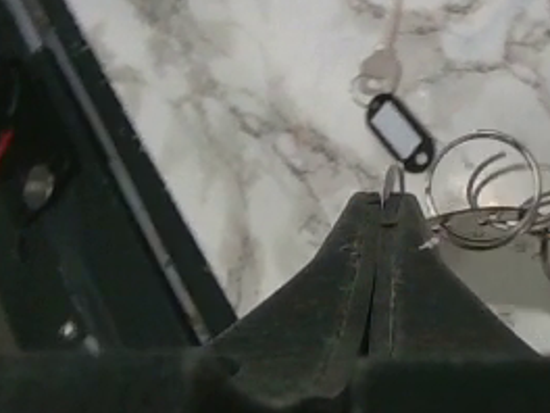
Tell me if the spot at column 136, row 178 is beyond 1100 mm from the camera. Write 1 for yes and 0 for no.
0
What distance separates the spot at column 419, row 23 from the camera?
405 mm
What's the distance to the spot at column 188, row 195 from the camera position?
505 mm
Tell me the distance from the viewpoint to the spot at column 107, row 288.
544 mm
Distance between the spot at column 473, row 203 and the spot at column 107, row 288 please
263 mm
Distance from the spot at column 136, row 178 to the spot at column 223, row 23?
115 mm
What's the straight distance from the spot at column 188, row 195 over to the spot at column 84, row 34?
163 mm
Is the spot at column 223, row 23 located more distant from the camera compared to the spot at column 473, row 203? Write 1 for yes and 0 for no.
1
